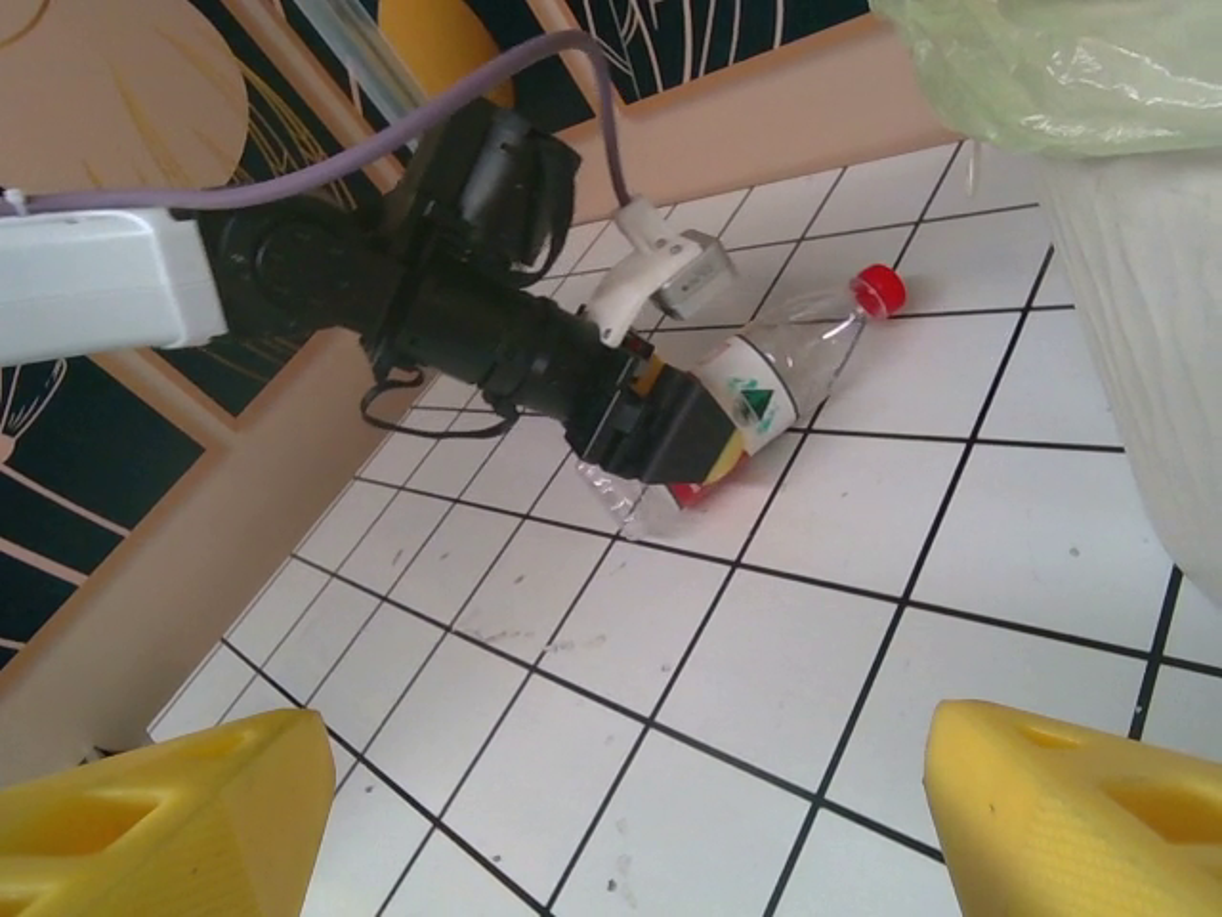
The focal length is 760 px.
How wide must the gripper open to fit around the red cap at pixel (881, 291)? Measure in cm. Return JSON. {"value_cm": 3.2}
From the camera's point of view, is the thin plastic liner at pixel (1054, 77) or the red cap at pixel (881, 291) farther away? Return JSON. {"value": "red cap"}
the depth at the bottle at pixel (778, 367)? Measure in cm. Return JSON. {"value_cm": 45.3}
